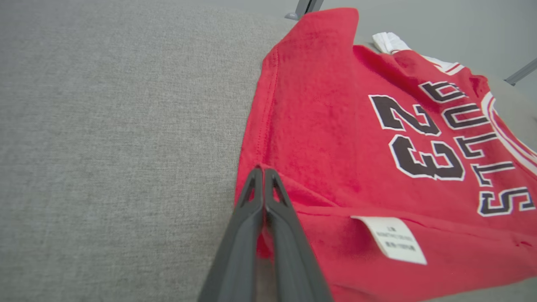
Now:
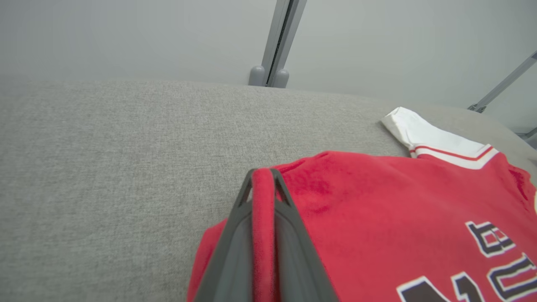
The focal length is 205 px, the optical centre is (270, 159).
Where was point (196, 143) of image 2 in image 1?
[255, 44]
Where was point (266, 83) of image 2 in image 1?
hidden
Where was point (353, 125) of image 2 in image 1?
hidden
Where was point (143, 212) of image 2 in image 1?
[226, 73]
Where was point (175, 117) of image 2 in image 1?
[238, 26]
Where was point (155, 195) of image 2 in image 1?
[232, 67]
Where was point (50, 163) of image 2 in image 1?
[162, 39]
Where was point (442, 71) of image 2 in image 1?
[479, 35]
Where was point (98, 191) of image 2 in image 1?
[197, 59]
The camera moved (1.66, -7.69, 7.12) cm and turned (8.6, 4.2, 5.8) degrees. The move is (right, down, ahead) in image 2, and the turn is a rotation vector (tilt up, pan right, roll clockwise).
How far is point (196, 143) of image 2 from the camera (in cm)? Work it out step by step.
Same point in image 1: (255, 44)
Lens distortion: small
Without the rotation = (255, 44) rotated by (-8.6, -4.2, -5.8) degrees = (232, 83)
Disparity in y = 83 - 143 = -60 px
Pixels from centre = 83 - 159 = -76 px
Depth = (focal length * move down - pixels from centre * move ahead) / disparity = (205 * (-7.69) - (-76) * 7.12) / (-60) = (-1576.45 - (-541.12)) / (-60) = -1035.33 / (-60) = 17.3 cm
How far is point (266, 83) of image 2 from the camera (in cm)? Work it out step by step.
Same point in image 1: hidden, so can't triangulate
Depth by eye: about 60.6 cm
